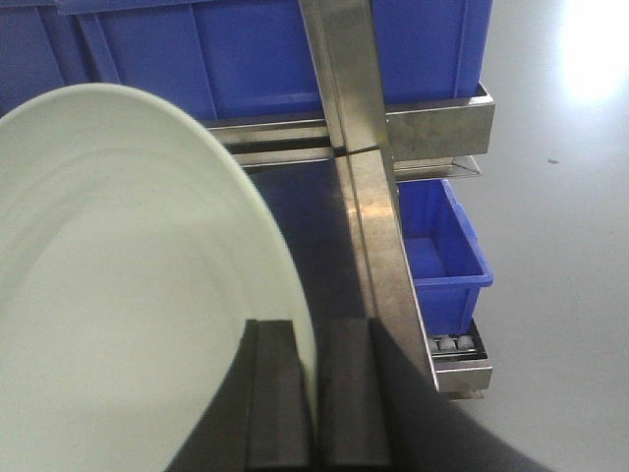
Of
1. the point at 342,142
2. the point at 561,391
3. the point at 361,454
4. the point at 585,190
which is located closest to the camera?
the point at 361,454

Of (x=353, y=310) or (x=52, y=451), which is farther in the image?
(x=353, y=310)

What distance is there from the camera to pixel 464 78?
0.570 m

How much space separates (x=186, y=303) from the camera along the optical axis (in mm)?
152

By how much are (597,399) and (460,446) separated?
47.32 inches

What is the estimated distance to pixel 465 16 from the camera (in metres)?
0.526

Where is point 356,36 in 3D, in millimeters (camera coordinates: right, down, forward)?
(39, -176, 469)

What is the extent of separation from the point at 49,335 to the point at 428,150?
501 mm

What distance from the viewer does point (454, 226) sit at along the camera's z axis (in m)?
1.076

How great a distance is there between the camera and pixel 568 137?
6.089ft

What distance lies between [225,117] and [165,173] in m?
0.458

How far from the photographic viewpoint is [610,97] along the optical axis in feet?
6.632

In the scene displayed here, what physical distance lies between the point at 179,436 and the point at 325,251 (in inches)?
10.96

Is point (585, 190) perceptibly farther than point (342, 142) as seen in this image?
Yes

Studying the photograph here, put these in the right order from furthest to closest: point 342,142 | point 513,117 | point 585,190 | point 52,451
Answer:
1. point 513,117
2. point 585,190
3. point 342,142
4. point 52,451

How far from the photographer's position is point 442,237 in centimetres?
116.4

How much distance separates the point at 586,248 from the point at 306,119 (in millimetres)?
1180

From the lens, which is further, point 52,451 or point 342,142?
point 342,142

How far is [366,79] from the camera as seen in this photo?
0.494m

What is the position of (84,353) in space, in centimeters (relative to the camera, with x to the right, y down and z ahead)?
(-7.7, 4.4, 16.4)

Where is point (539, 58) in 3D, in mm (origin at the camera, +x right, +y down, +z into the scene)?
(1079, -786, 2378)

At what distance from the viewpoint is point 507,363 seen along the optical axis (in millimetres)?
1153

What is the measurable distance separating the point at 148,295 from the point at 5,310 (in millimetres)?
58
